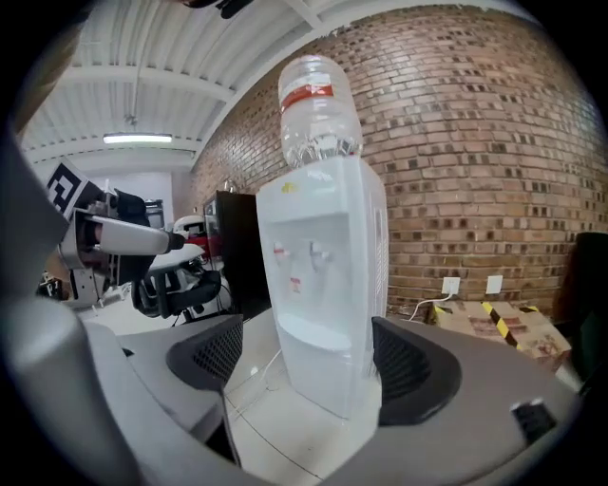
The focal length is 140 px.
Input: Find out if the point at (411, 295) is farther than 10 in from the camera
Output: Yep
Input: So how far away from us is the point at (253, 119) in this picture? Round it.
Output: 113 cm.
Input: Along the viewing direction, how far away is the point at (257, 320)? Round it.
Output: It's about 110 cm away.
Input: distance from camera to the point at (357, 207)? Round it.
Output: It's roughly 22 cm from the lens.
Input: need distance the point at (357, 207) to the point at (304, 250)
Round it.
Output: I get 15 cm.
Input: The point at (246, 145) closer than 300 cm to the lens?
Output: Yep
